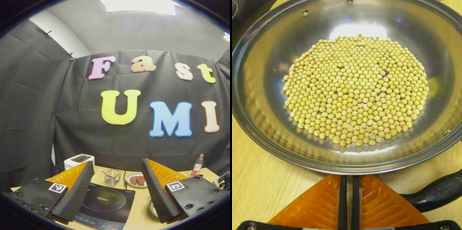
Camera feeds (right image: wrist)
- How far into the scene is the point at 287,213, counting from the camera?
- 10.1 cm from the camera.
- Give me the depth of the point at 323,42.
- About 26.7 cm.
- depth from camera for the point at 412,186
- I'd estimate 18.8 cm.
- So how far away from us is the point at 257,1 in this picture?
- 31.1 cm from the camera.
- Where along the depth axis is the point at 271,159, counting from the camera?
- I'd say 21.8 cm.
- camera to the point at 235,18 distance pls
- The depth is 28.6 cm.
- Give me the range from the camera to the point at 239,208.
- Estimated at 18.8 cm.
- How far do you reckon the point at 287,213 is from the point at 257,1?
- Around 39.1 cm, point to point.
